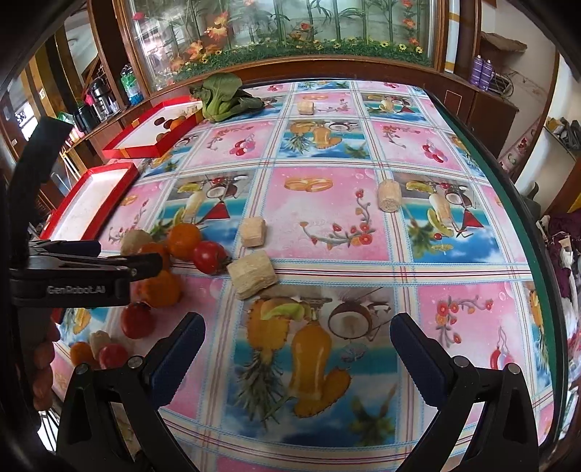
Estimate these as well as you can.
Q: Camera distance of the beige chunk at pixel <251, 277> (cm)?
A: roughly 16.4 centimeters
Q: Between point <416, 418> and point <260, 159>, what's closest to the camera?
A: point <416, 418>
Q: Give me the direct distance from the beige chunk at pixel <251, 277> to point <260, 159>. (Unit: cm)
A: roughly 18.2 centimeters
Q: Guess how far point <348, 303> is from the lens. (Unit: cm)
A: roughly 16.8 centimeters
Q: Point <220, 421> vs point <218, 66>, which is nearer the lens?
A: point <220, 421>
